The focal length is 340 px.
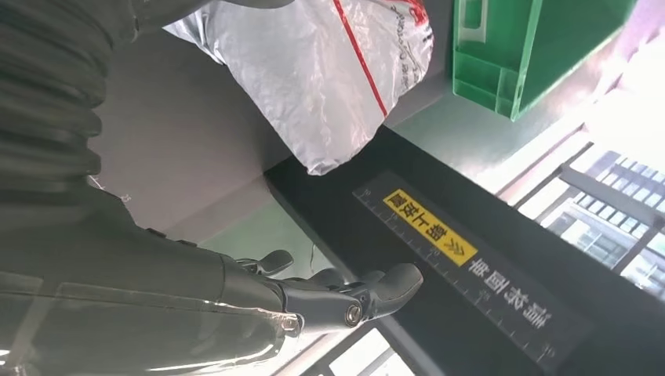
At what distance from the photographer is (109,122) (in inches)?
9.12

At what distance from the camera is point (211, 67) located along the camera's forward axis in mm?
250

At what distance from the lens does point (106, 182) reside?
0.840 ft
